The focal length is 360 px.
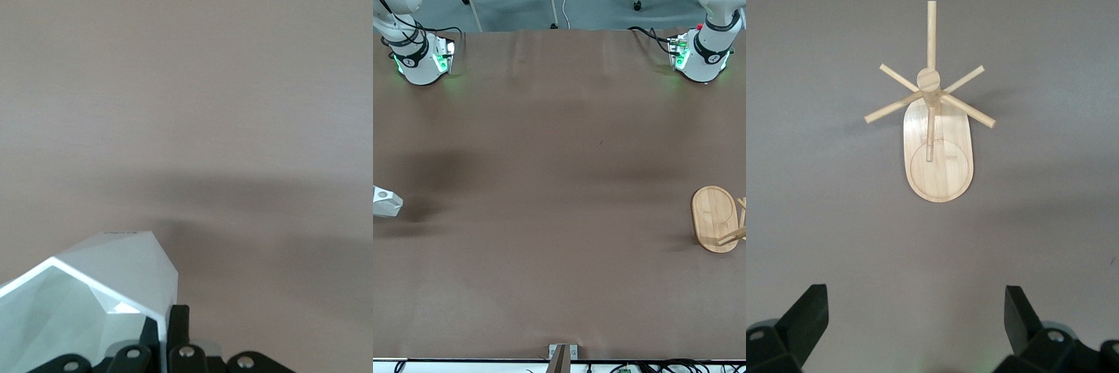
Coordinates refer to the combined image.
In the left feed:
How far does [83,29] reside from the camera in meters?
0.384

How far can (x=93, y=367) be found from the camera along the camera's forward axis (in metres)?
0.116

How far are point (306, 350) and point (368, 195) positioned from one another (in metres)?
0.152

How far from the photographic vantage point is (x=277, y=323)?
12.93 inches

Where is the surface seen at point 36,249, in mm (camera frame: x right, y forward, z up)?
(-183, 432, -77)

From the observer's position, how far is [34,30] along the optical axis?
0.408m

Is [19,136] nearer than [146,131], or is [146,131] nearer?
[146,131]

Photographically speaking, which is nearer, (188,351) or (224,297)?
(188,351)

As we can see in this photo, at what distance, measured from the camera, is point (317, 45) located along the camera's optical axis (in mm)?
298

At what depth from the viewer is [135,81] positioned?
365mm

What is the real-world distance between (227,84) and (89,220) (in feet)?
0.689

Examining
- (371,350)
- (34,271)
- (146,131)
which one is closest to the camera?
(34,271)

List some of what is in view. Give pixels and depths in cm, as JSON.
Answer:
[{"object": "cup", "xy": [71, 313], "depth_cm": 20.0}]

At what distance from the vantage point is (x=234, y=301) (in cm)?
34.3

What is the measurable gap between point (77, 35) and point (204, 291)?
0.304 meters

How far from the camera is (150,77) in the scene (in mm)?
359

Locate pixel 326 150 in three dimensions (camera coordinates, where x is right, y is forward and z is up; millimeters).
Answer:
(120, 302, 31)

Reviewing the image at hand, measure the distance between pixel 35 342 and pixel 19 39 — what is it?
36.8 centimetres
